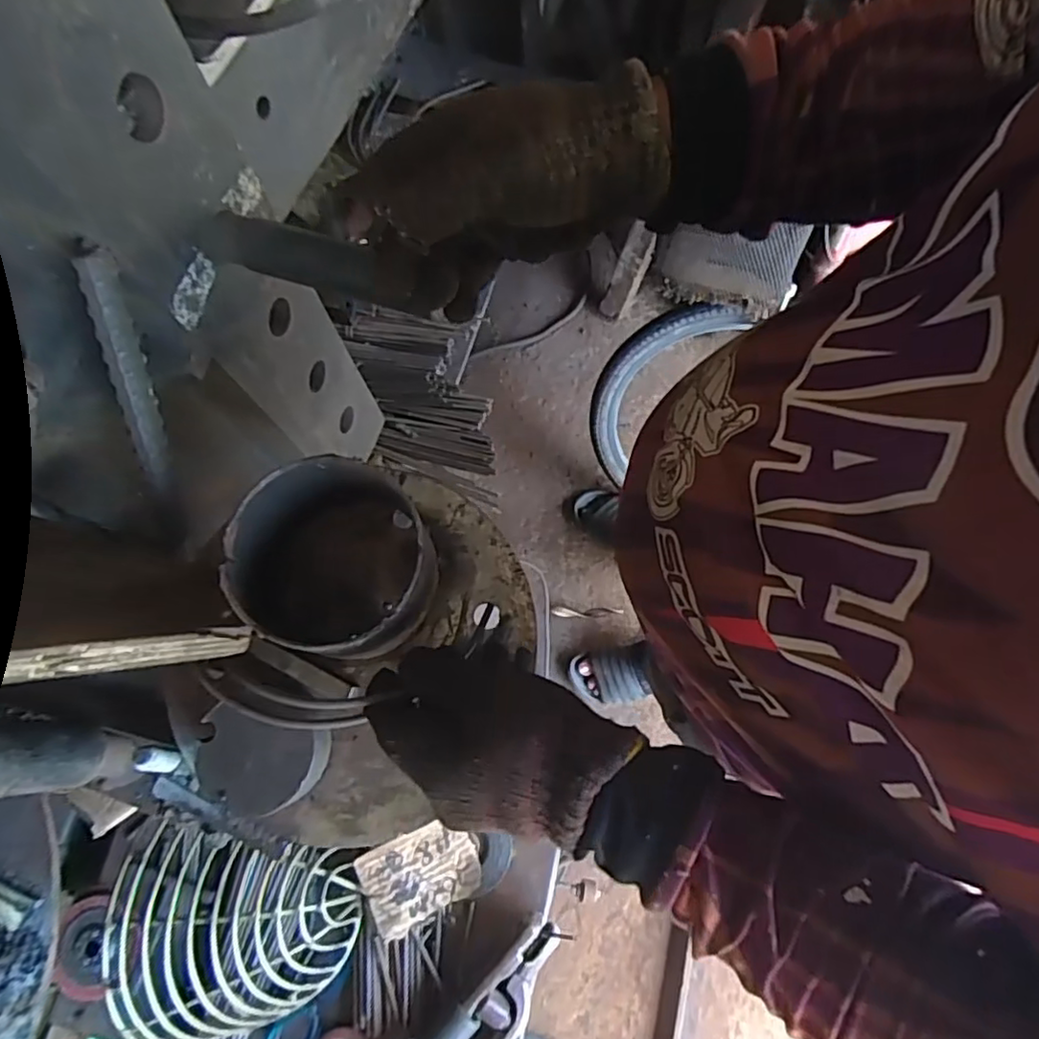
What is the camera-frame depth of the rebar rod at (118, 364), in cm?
37.9
